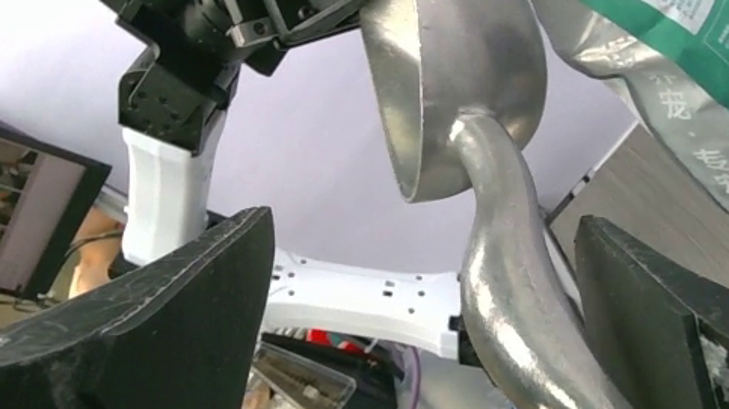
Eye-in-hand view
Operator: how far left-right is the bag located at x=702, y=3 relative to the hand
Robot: Right by 160 mm
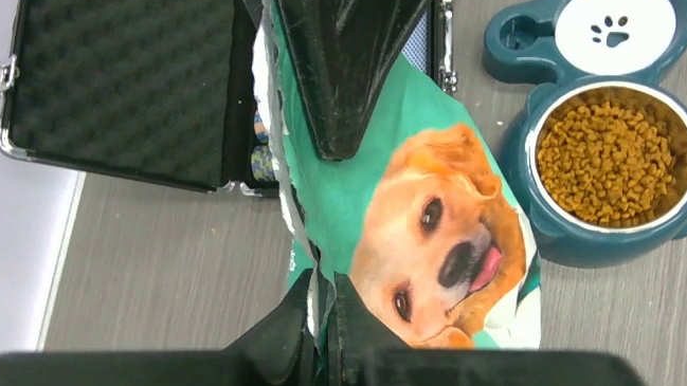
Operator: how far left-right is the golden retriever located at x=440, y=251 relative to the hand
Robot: Right by 47 mm
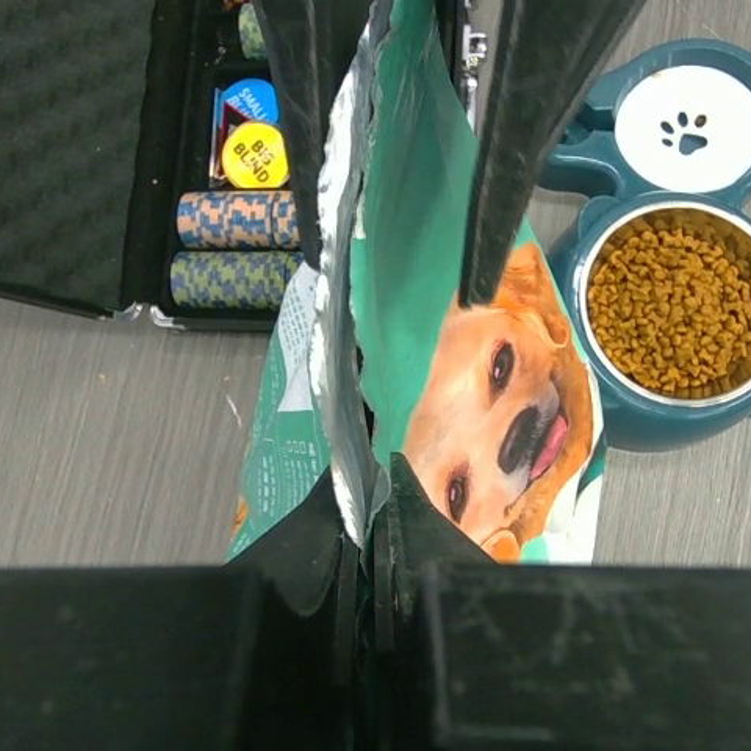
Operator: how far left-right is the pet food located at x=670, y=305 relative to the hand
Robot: Right by 169 mm
